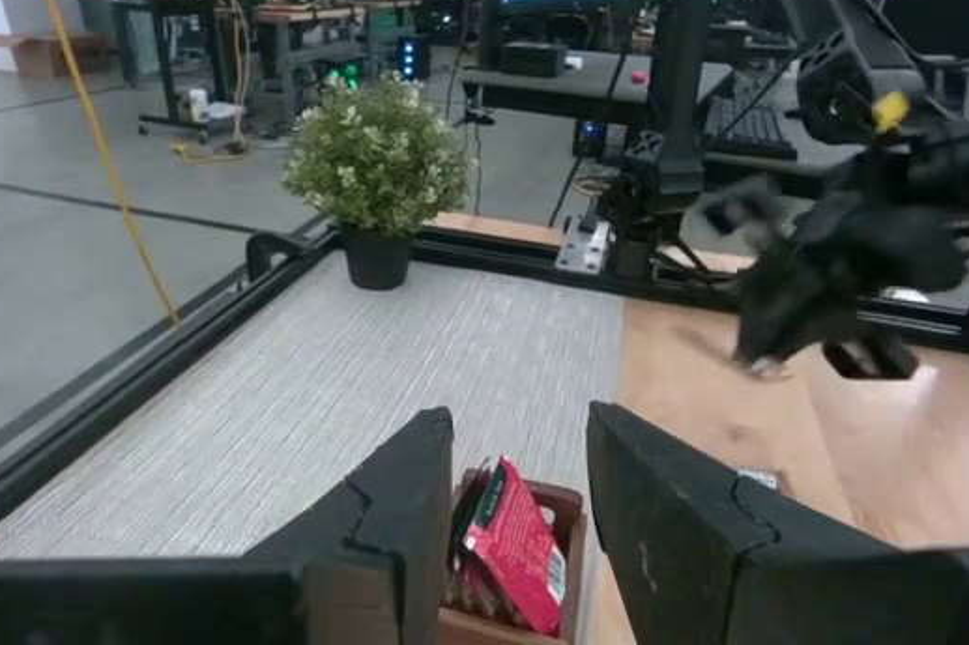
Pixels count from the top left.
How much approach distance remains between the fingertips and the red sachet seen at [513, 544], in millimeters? 133 millimeters
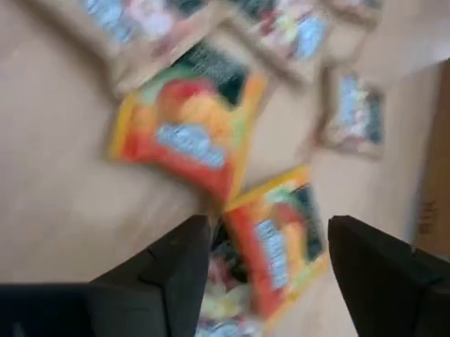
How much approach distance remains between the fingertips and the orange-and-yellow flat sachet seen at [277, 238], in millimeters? 34 millimeters
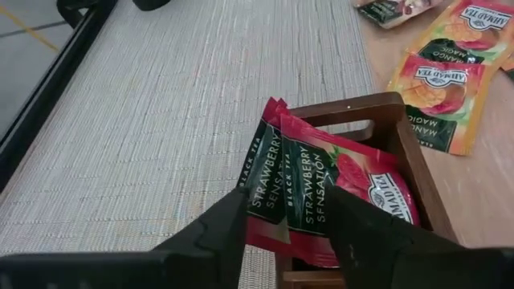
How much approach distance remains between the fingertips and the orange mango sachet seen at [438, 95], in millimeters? 98 millimeters
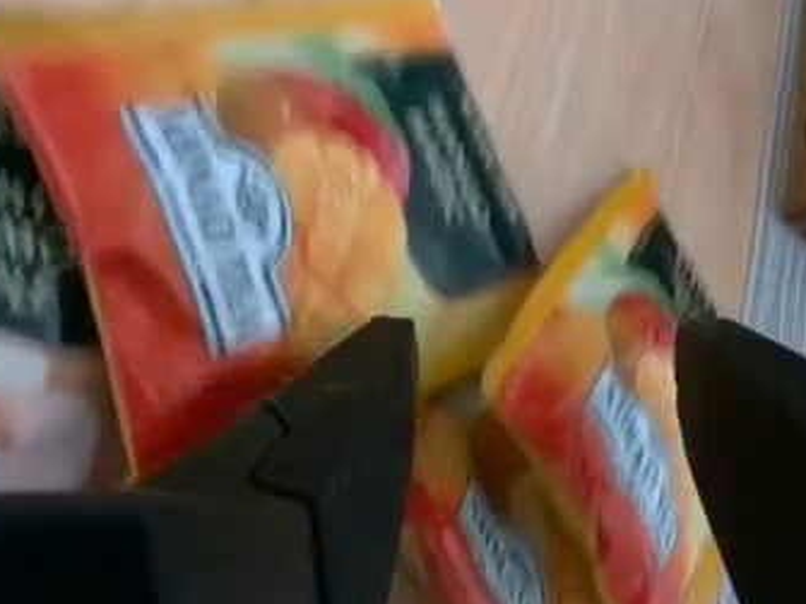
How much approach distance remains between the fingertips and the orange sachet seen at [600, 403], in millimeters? 14 millimeters
